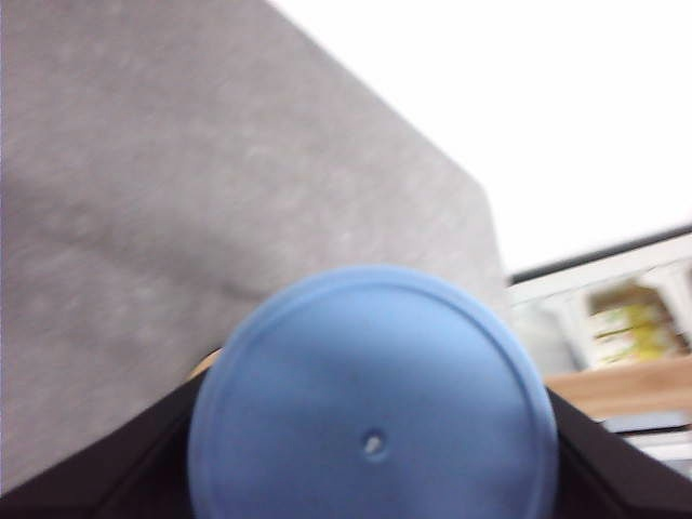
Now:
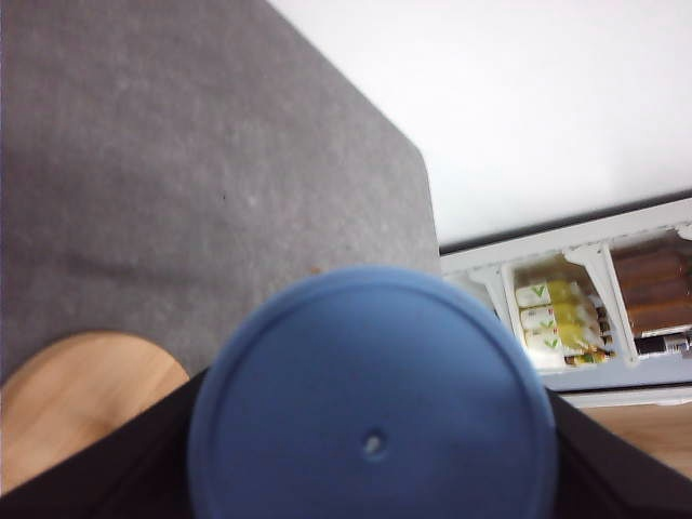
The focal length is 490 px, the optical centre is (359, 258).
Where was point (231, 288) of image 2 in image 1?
hidden
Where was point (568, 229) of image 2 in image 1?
[639, 253]
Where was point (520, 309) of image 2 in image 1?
[596, 336]
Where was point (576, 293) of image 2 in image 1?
[653, 318]
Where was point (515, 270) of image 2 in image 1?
[588, 297]
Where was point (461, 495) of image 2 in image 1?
moved
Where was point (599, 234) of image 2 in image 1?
[671, 255]
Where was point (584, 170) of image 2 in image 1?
[650, 194]
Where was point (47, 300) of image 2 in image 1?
[210, 316]
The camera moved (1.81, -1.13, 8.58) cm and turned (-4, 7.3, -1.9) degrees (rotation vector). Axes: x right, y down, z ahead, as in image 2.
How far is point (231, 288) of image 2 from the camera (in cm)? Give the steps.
Match in image 1: hidden, so can't triangulate
Depth ≈ 45.3 cm
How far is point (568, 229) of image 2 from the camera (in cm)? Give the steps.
Match in image 1: (639, 253)
Lens distortion: small
With the camera's turn undone = (639, 253) rotated by (4, -7.3, 1.9) degrees = (563, 228)
Parallax in x = 563 - 568 = -5 px, too small to triangulate
Depth ≈ 152.1 cm
